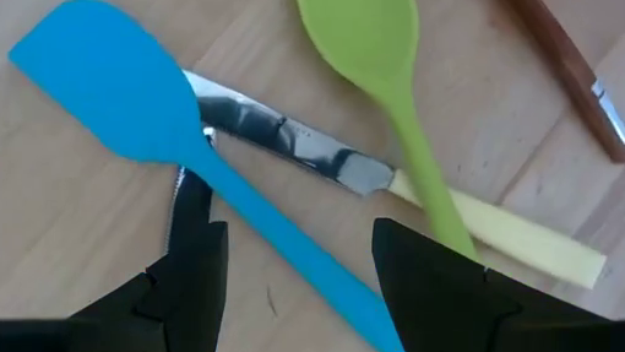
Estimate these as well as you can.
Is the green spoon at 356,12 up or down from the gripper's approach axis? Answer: up
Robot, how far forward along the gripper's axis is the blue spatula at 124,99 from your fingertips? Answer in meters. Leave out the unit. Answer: 0.040
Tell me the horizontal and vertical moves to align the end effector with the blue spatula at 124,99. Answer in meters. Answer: 0.057 left, then 0.029 up
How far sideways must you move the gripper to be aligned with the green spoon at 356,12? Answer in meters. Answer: 0.026 right
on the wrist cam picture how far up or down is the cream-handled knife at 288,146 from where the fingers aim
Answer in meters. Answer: 0.009 up
